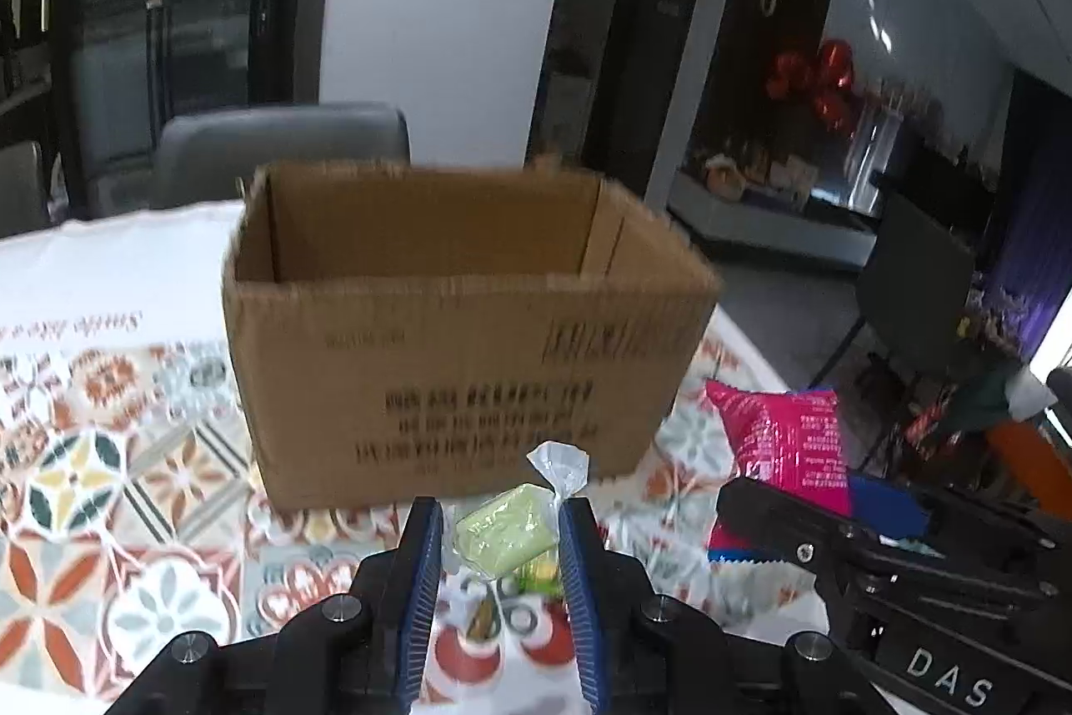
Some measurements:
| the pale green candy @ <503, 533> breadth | 2.6 centimetres |
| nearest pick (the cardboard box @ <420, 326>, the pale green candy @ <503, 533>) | the pale green candy |
